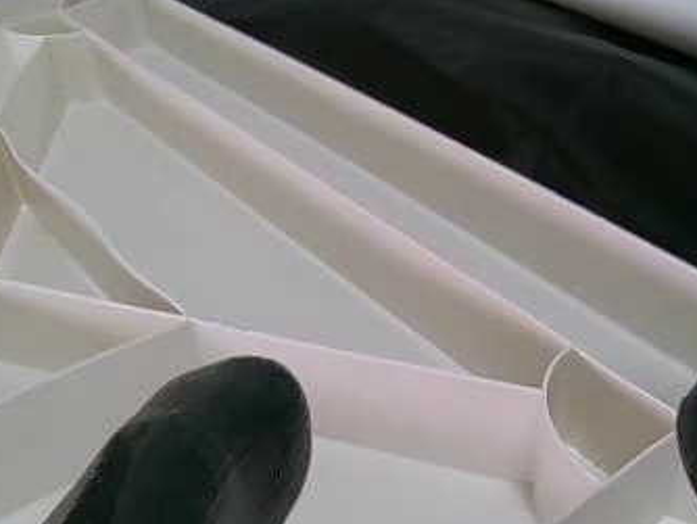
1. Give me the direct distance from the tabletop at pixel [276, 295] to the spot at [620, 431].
0.120 m
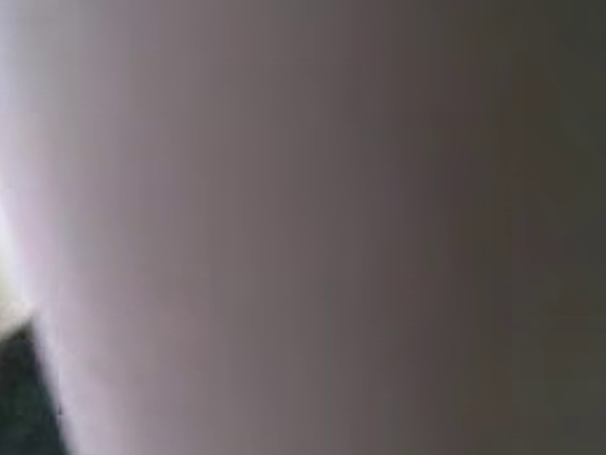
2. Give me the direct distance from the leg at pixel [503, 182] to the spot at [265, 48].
0.012 m
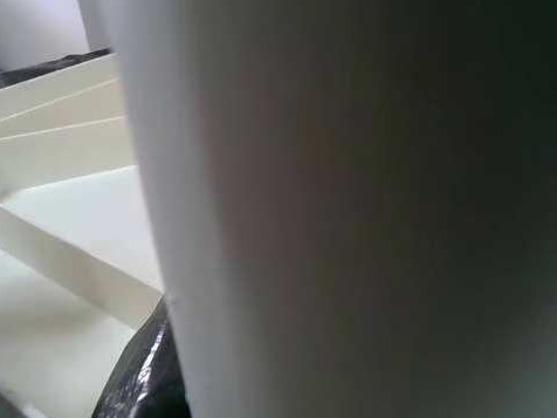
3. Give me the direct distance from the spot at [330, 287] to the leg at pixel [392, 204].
0.011 m
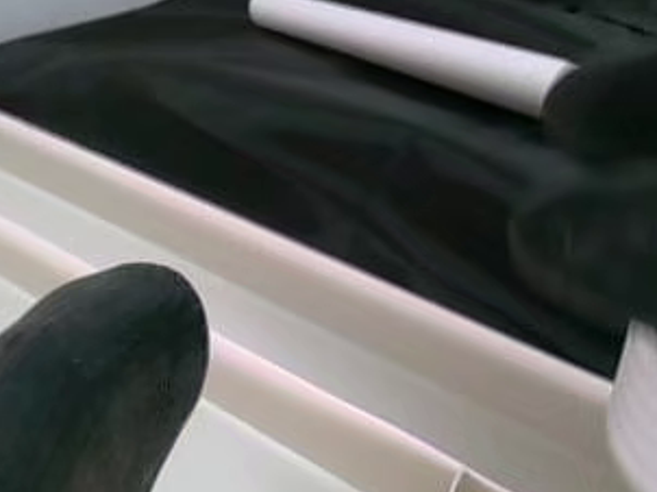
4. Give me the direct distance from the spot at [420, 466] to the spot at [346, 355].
0.057 m
